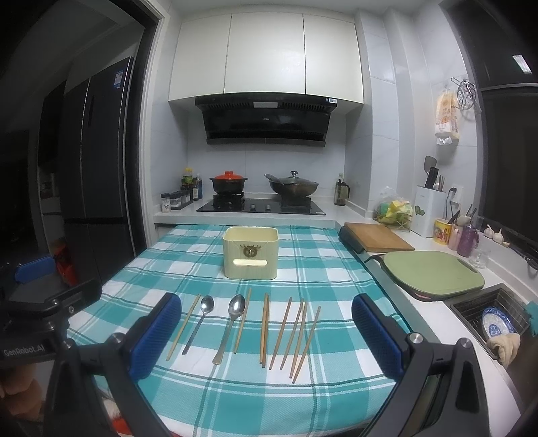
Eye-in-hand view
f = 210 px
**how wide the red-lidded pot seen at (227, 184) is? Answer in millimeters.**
204 mm

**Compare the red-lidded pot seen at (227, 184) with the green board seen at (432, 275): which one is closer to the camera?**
The green board

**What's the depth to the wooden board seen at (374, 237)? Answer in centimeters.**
74.0 cm

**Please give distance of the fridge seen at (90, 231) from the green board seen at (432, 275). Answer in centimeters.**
183.6 cm

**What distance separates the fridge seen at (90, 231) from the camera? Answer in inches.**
42.0 in

